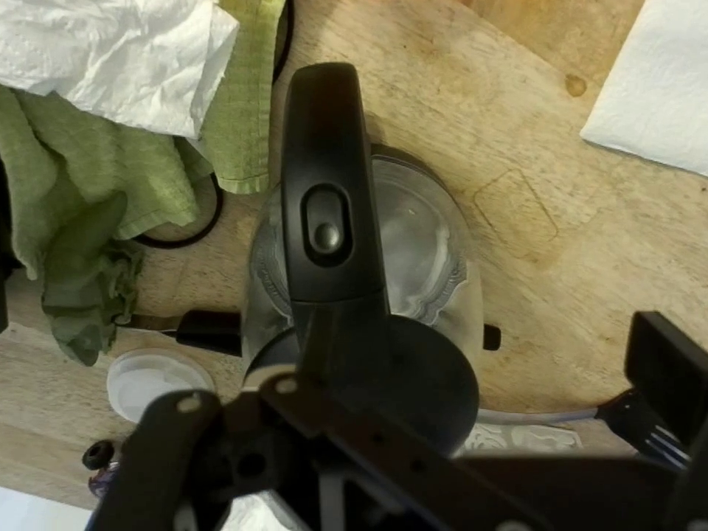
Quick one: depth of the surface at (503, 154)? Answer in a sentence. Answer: It's about 15.0 in away.
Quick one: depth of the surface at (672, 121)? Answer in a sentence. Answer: It's about 14.2 in away.
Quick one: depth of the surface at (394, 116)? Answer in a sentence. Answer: It's about 14.5 in away.
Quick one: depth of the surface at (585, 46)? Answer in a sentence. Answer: It's about 13.5 in away.
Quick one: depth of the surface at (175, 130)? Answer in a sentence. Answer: It's about 12.0 in away.
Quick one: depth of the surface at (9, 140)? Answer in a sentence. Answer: It's about 11.8 in away.
